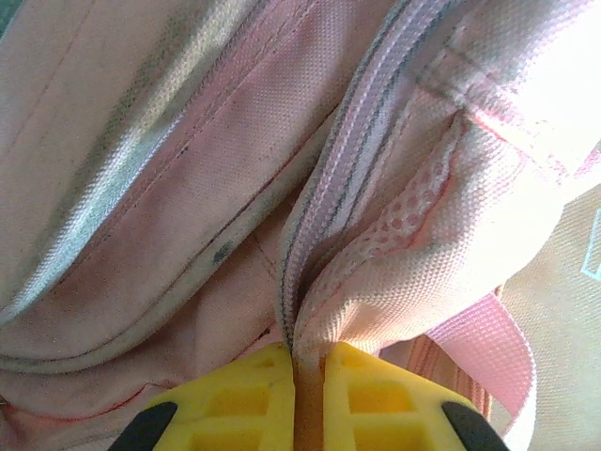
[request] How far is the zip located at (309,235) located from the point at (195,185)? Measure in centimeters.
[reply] 3.2 cm.
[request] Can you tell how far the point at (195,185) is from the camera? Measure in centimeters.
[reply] 8.9 cm.
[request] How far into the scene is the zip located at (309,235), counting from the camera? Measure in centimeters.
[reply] 7.5 cm.
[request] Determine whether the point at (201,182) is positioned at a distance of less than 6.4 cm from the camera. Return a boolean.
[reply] False
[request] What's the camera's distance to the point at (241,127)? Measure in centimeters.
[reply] 8.4 cm.
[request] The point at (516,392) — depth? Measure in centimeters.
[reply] 9.2 cm.
